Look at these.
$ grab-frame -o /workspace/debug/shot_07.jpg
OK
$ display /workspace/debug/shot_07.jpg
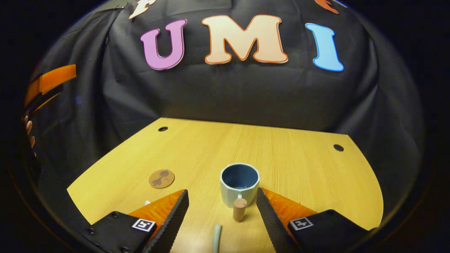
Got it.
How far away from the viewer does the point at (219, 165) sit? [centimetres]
41.0

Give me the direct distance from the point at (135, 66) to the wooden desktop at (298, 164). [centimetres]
91.9

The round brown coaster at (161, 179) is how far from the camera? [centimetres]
34.3

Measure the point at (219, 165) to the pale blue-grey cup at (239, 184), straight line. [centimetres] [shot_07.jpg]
12.3

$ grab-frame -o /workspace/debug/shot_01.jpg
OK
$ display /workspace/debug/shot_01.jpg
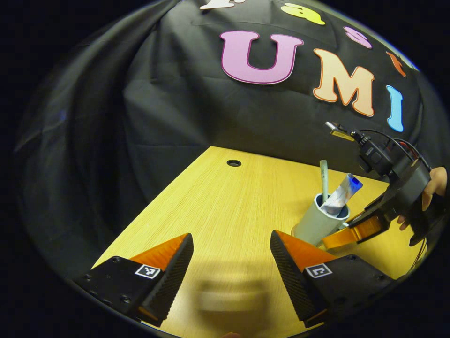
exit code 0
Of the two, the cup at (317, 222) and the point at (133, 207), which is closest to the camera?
cup at (317, 222)

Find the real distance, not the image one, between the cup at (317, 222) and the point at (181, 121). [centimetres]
62.1

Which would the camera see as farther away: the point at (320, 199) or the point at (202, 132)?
point at (202, 132)

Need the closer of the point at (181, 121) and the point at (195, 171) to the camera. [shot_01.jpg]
point at (195, 171)

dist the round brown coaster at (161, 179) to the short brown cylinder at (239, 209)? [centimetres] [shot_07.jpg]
27.2

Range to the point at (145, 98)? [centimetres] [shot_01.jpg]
52.2

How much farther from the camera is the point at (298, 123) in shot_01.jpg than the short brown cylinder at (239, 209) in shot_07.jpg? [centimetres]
34.6

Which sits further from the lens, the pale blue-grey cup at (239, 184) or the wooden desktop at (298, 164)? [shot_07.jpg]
wooden desktop

